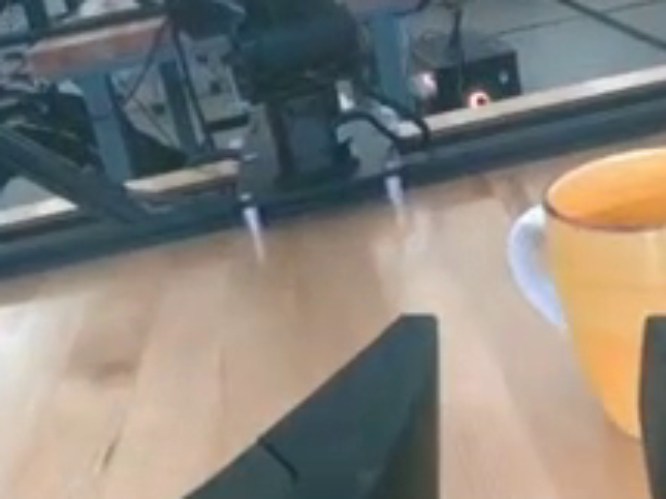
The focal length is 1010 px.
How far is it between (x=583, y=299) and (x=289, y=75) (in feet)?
1.281

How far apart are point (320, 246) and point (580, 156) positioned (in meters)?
0.221

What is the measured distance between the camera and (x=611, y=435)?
0.413 meters

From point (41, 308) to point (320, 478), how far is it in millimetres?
663

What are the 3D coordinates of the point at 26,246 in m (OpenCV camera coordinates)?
(-0.225, -0.004, 0.783)

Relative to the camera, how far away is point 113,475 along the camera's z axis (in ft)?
1.560

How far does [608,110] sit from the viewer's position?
2.670 feet

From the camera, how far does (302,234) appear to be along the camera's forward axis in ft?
2.398

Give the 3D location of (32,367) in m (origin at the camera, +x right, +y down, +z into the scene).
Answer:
(-0.172, 0.068, 0.612)

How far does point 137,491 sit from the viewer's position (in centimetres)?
45.9

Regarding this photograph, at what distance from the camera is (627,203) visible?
41.1cm

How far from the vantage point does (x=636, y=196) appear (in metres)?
0.412

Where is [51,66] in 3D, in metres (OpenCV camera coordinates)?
(-0.555, -0.369, 2.075)

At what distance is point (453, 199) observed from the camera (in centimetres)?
72.3

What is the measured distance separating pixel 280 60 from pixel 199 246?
0.148m

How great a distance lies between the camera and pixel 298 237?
2.379ft
